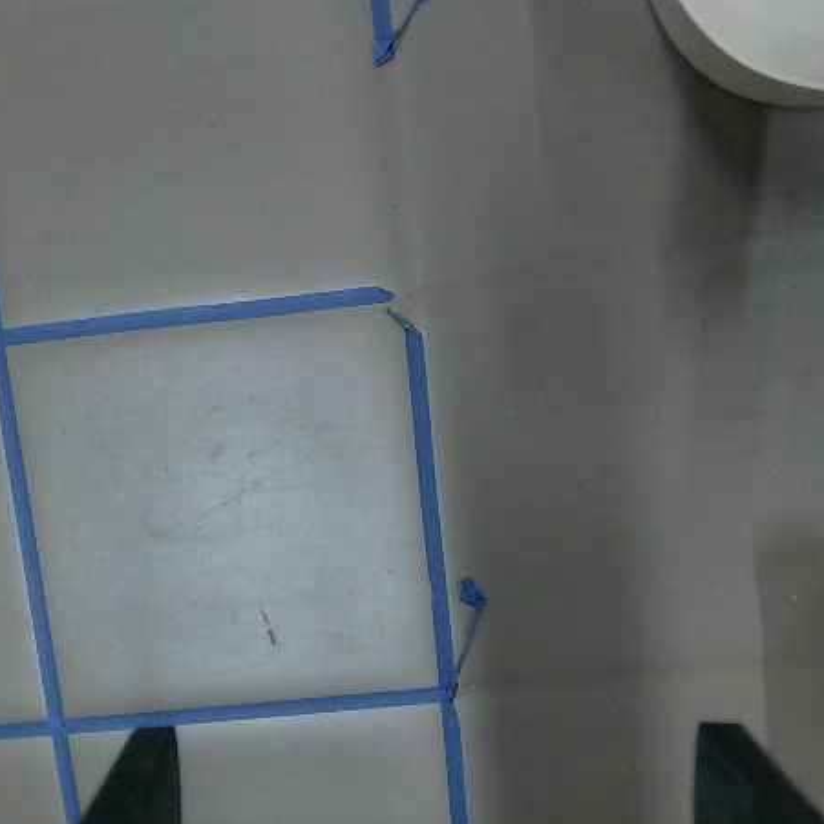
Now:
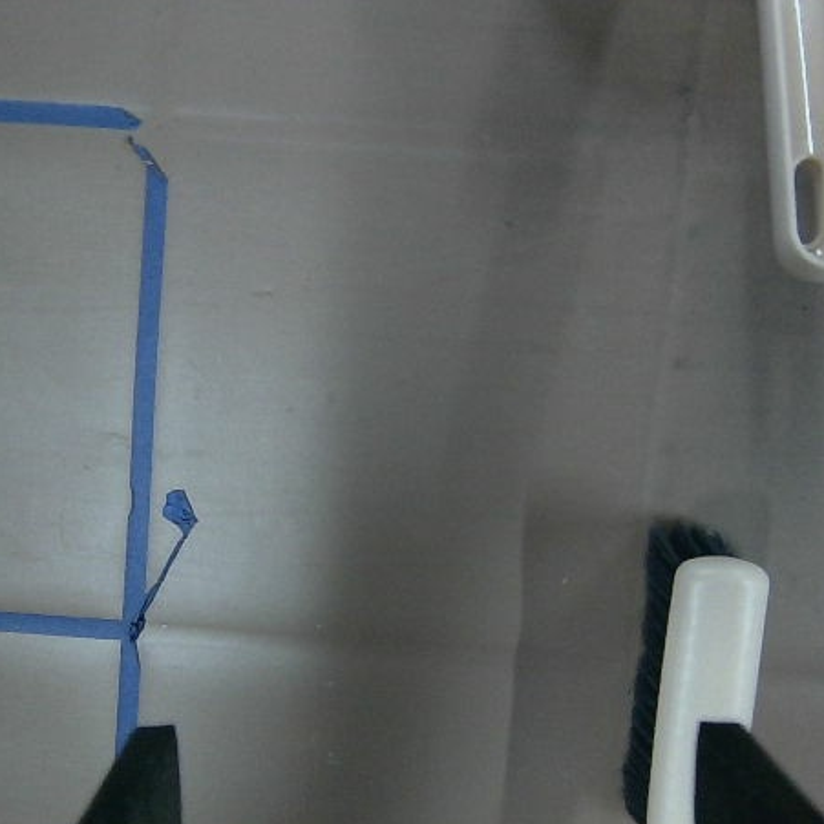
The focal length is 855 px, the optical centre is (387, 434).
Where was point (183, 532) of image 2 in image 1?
[477, 610]
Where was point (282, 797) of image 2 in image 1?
[586, 808]
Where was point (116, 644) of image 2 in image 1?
[436, 706]
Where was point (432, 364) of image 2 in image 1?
[658, 443]
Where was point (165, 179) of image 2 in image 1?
[420, 336]
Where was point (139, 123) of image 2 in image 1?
[393, 296]
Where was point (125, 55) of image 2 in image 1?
[376, 247]
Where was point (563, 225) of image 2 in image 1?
[749, 314]
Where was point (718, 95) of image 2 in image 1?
out of view
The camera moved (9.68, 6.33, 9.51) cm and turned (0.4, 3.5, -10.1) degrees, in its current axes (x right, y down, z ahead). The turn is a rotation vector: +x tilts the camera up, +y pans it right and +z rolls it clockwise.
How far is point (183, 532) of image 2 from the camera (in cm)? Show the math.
In image 1: (477, 610)
Lens distortion: small
With the camera's turn undone = (477, 610) rotated by (-0.4, -3.5, 10.1) degrees = (392, 624)
Parallax in x = 392 − 183 = 209 px
Pixels from centre = 392 − 387 = 5 px
Depth = (focal length × move right − pixels from centre × move ahead) / parallax = (855 × 9.68 − 5 × 9.51) / 209 = (8276.4 − 47.55) / 209 = 8228.85 / 209 = 39.4 cm
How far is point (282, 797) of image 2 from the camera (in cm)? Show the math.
In image 1: (586, 808)
Lens distortion: small
With the camera's turn undone = (586, 808) rotated by (-0.4, -3.5, 10.1) degrees = (464, 836)
Parallax in x = 464 − 282 = 182 px
Pixels from centre = 464 − 387 = 77 px
Depth = (focal length × move right − pixels from centre × move ahead) / parallax = (855 × 9.68 − 77 × 9.51) / 182 = (8276.4 − 732.27) / 182 = 7544.13 / 182 = 41.5 cm
